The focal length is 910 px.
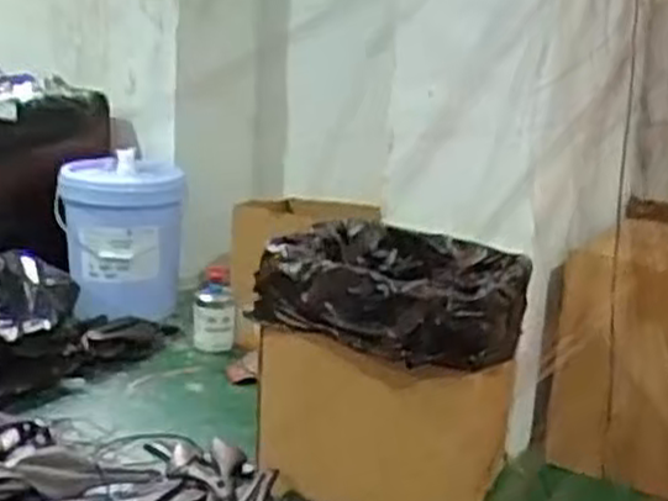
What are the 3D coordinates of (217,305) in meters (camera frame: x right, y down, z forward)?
(-0.245, 0.117, 1.948)

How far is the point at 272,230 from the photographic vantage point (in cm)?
197.4

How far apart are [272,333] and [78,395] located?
57.5 cm

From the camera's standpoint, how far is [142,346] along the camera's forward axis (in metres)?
1.998

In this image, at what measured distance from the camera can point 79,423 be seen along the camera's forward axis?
5.459ft

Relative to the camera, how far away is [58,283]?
1.960 m

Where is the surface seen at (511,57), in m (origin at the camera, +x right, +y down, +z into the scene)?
(0.384, -0.416, 1.969)

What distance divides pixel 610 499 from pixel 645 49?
79.0cm

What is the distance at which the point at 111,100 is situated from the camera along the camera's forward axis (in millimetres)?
2139

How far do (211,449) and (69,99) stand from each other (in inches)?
37.77

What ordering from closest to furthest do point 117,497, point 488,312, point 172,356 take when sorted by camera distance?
1. point 488,312
2. point 117,497
3. point 172,356

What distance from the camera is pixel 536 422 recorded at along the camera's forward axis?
1592 millimetres

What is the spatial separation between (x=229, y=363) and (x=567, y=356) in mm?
759

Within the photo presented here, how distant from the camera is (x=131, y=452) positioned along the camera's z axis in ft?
5.245

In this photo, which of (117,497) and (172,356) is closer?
(117,497)

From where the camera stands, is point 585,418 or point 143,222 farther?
point 143,222

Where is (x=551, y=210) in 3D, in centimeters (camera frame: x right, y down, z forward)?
(38.2, -7.1, 158.9)

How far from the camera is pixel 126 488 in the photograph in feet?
4.879

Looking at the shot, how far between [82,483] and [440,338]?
0.632m

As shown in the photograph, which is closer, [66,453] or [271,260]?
[271,260]

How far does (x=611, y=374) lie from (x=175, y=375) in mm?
903

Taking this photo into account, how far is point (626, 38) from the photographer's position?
158.9 cm

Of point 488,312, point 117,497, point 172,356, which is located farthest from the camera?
point 172,356
